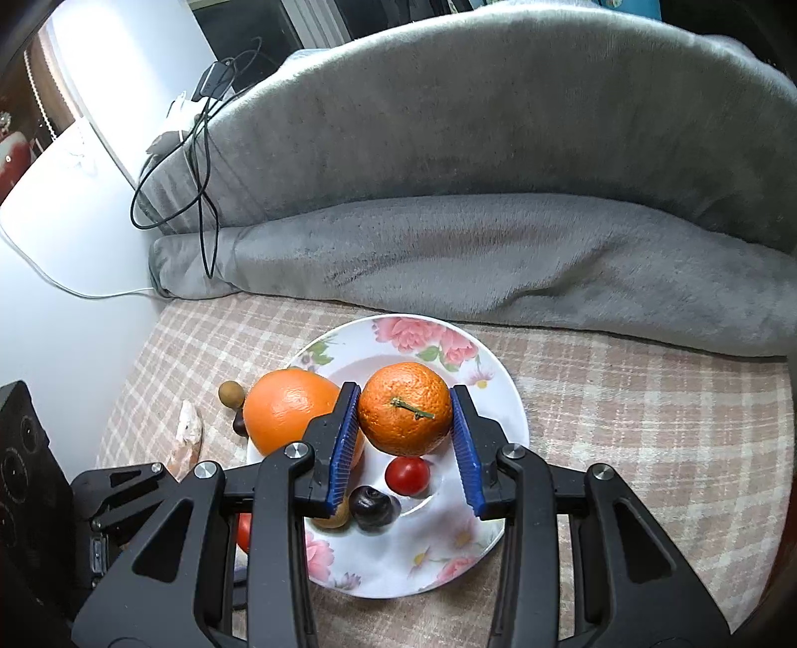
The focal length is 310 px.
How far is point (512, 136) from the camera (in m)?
0.155
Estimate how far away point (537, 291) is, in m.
0.189
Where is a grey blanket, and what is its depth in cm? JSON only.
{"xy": [497, 259], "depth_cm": 19.6}
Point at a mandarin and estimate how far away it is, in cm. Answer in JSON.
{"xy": [404, 416], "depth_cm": 9.9}
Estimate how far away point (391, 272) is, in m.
0.238
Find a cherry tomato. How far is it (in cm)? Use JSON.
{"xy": [408, 475], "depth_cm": 14.9}
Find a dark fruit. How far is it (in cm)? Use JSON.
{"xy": [371, 506], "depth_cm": 14.7}
